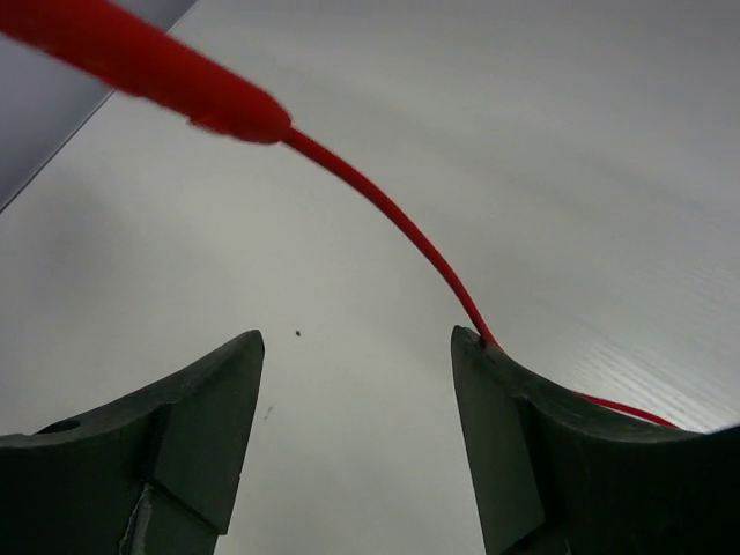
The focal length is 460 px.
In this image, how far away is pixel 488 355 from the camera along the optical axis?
115 millimetres

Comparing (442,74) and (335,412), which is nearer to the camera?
(335,412)

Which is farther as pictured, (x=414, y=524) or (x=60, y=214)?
(x=60, y=214)

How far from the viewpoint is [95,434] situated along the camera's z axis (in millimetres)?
68

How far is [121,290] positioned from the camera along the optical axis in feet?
1.35

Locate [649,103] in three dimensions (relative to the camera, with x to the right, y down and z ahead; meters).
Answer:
(0.198, -0.127, 0.323)

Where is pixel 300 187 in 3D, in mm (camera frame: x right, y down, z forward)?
(-62, -80, 393)

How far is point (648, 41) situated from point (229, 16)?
1.429 ft

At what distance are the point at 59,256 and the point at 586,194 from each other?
1.591 ft

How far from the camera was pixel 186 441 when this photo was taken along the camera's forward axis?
88mm

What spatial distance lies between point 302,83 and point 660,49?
0.30 metres

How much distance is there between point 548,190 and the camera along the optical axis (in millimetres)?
322

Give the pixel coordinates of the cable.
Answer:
[398, 217]

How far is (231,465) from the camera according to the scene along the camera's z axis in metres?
0.12

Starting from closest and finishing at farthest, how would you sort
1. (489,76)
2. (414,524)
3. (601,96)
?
(414,524) < (601,96) < (489,76)

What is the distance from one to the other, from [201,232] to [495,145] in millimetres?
261

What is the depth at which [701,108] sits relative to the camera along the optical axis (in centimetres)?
31.0

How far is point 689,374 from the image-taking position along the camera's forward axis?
9.96 inches
